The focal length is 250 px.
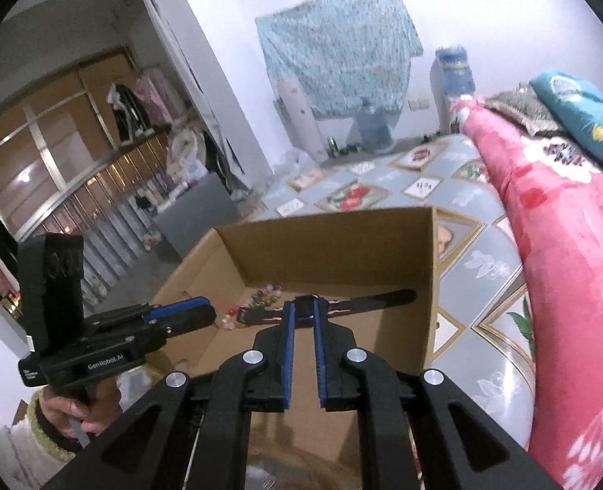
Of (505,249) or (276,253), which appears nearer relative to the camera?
(505,249)

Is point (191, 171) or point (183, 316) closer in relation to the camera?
point (183, 316)

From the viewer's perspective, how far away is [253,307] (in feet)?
1.113

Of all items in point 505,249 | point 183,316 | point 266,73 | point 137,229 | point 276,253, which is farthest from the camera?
point 137,229

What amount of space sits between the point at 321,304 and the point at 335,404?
0.167 feet

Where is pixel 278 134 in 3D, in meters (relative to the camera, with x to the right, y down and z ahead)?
(-0.196, -0.963, 2.025)

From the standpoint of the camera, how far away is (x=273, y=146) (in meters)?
1.967

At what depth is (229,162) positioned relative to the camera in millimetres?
1981

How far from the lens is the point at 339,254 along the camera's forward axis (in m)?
0.288

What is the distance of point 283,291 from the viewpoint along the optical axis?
0.354m

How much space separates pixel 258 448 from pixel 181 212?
5.172ft

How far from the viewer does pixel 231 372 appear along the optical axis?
0.223 ft

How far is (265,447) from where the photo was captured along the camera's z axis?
0.616ft

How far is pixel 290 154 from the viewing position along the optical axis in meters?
1.964

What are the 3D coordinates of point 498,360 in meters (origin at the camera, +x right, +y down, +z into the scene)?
(0.177, 0.103, 0.155)

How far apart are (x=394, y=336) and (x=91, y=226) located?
2.697 m

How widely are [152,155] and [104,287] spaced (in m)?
1.500

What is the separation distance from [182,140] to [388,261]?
214.1cm

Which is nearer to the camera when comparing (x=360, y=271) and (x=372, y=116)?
(x=360, y=271)

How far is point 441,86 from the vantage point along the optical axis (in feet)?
4.765

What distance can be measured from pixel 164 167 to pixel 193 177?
3.841 feet

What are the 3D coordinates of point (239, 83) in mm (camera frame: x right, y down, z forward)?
(-471, -1234, 1593)

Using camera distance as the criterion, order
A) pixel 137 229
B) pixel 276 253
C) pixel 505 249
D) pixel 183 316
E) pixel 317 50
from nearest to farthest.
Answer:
1. pixel 183 316
2. pixel 505 249
3. pixel 276 253
4. pixel 317 50
5. pixel 137 229
